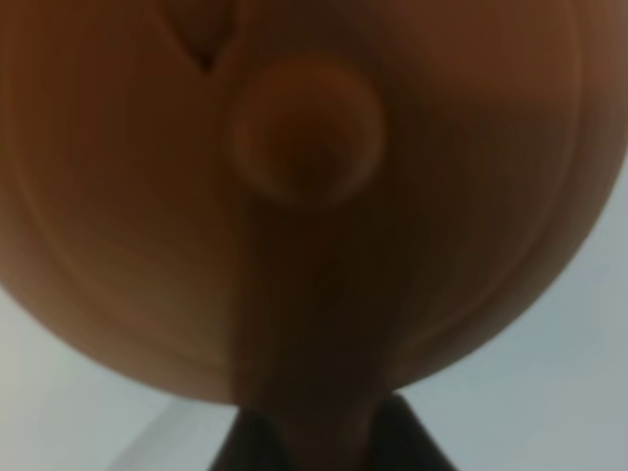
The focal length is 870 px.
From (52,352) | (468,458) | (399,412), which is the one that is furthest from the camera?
(468,458)

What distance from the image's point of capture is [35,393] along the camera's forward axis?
16.23 inches

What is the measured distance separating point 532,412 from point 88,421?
243 mm

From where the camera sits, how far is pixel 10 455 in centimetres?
46.6

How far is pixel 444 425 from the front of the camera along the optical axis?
1.652 ft

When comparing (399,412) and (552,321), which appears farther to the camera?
(552,321)

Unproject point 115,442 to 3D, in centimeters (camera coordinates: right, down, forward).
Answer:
(-11.5, 12.0, 51.1)

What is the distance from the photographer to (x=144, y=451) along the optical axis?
0.49 m

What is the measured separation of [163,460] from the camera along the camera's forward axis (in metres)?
0.48

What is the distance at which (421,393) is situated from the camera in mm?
507

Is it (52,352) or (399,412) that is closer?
(399,412)

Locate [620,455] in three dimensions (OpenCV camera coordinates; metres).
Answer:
(0.160, 0.115, 0.470)

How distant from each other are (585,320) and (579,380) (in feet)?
0.11

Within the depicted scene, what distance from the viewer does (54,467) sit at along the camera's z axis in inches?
20.26

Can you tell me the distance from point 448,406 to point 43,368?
228 mm

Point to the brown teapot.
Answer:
(274, 127)

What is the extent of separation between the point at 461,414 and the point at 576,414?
62 millimetres

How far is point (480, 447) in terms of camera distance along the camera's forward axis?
0.50 meters
